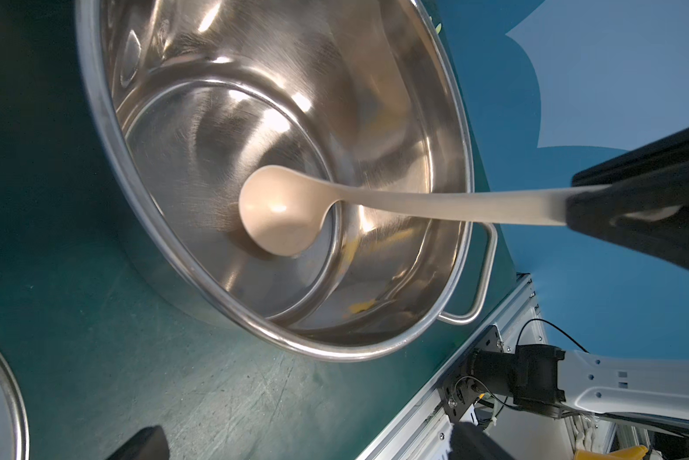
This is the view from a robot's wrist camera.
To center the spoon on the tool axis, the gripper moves 2.1 centimeters to the left and 0.7 centimeters up.
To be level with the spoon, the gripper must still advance 19.5 centimeters.
